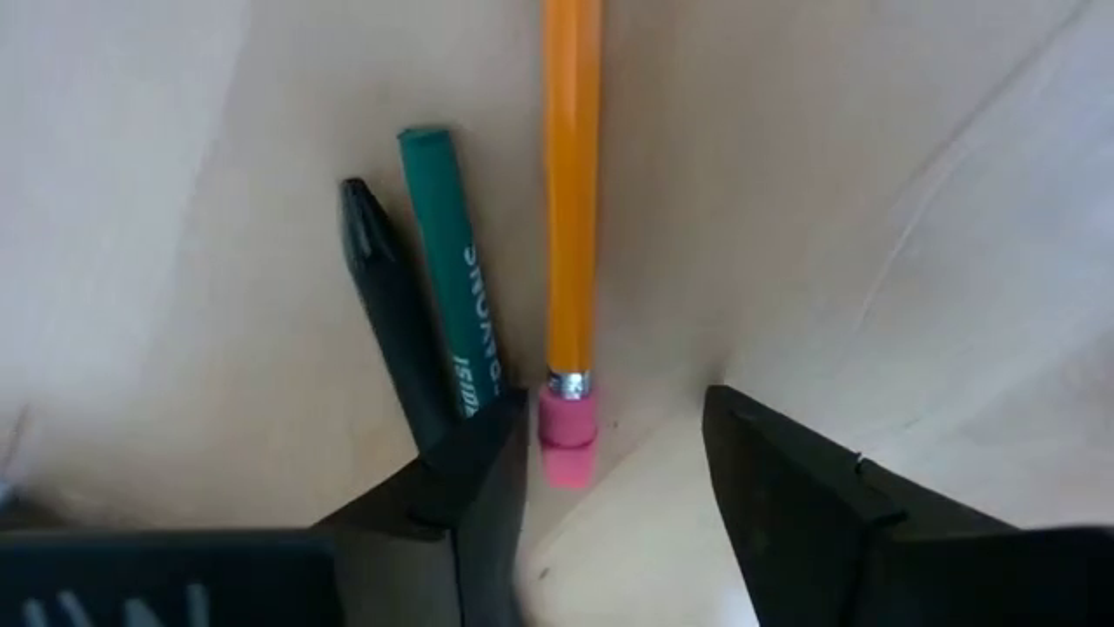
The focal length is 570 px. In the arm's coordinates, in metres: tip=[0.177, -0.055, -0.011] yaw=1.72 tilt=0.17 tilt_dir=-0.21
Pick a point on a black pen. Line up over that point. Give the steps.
Black pen: pixel (392, 298)
Spot straight below the gripper: (613, 408)
Gap right in the picture ≈ -0.038 m
Gap up in the picture ≈ 0.027 m
Picture right, in the arm's axes = (cos(yaw), sin(yaw)) = (cos(1.72), sin(1.72)) = (-0.149, 0.989)
Picture up, in the arm's axes = (-sin(yaw), cos(yaw)) = (-0.989, -0.149)
Move = gap right × picture right + gap up × picture up = -0.038 × (-0.149, 0.989) + 0.027 × (-0.989, -0.149) = (-0.021, -0.042) m
Target = tip + move = (0.177, -0.055) + (-0.021, -0.042) = (0.156, -0.097) m
Length of the move = √((-0.021)² + (-0.042)²) = 0.047 m
Lined up before the move (within 0.02 m)? 0.047 ≥ 0.02, so no
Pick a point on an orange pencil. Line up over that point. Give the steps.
Orange pencil: pixel (570, 192)
Spot straight below the gripper: (613, 408)
Gap right in the picture ≈ -0.009 m
Gap up in the picture ≈ 0.046 m
Picture right, in the arm's axes = (cos(yaw), sin(yaw)) = (cos(1.72), sin(1.72)) = (-0.149, 0.989)
Picture up, in the arm's axes = (-sin(yaw), cos(yaw)) = (-0.989, -0.149)
Move = gap right × picture right + gap up × picture up = -0.009 × (-0.149, 0.989) + 0.046 × (-0.989, -0.149) = (-0.044, -0.016) m
Target = tip + move = (0.177, -0.055) + (-0.044, -0.016) = (0.133, -0.071) m
Length of the move = √((-0.044)² + (-0.016)²) = 0.047 m
Lined up before the move (within 0.02 m)? 0.047 ≥ 0.02, so no
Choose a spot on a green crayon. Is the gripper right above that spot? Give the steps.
Green crayon: pixel (451, 262)
Spot straight below the gripper: (613, 408)
Gap right in the picture ≈ -0.028 m
Gap up in the picture ≈ 0.034 m
Picture right, in the arm's axes = (cos(yaw), sin(yaw)) = (cos(1.72), sin(1.72)) = (-0.149, 0.989)
Picture up, in the arm's axes = (-sin(yaw), cos(yaw)) = (-0.989, -0.149)
Move = gap right × picture right + gap up × picture up = -0.028 × (-0.149, 0.989) + 0.034 × (-0.989, -0.149) = (-0.029, -0.033) m
Target = tip + move = (0.177, -0.055) + (-0.029, -0.033) = (0.148, -0.088) m
Length of the move = √((-0.029)² + (-0.033)²) = 0.044 m
Lined up (within 0.02 m)? 0.044 ≥ 0.02, so no
